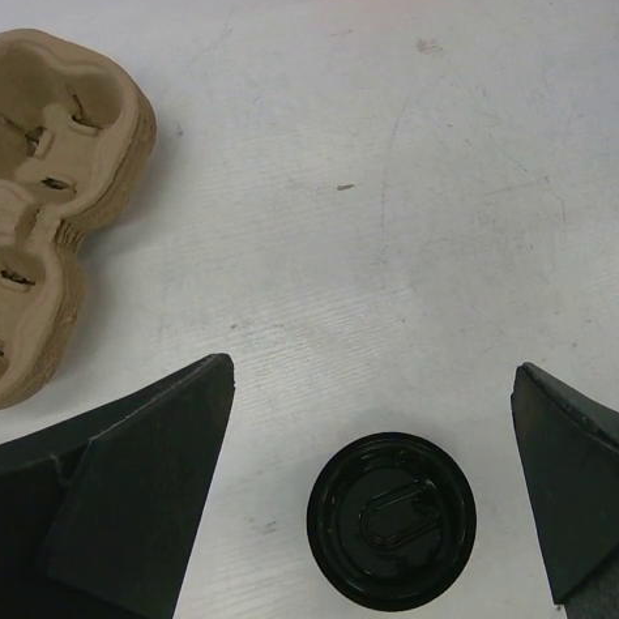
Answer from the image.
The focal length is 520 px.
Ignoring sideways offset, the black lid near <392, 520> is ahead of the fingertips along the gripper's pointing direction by 0.009 meters.
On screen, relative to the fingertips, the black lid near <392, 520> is lower.
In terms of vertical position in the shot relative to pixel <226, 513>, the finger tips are further up.
